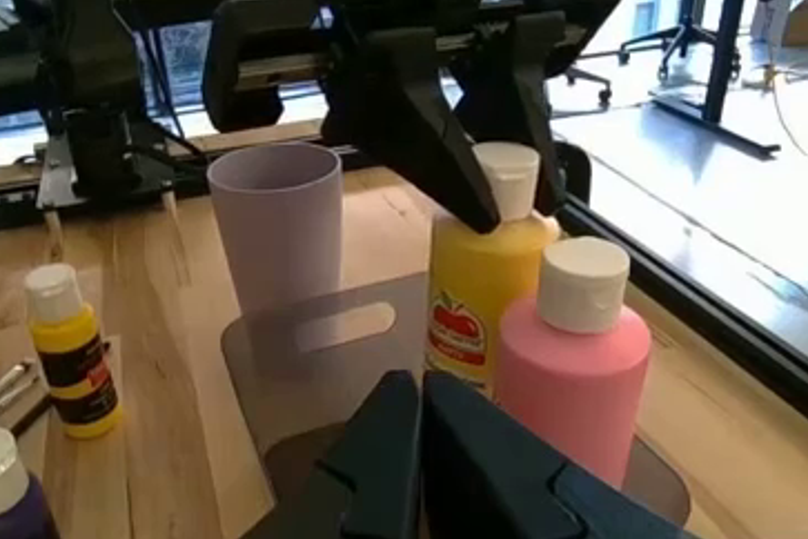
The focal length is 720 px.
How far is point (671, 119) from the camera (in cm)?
337.6
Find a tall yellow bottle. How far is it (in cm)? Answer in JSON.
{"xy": [481, 263], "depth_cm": 26.6}
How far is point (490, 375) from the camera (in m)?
0.28
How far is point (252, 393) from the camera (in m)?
0.37
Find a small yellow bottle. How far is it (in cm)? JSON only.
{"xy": [70, 348], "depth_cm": 38.2}
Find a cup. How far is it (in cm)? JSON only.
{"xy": [288, 228], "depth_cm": 39.6}
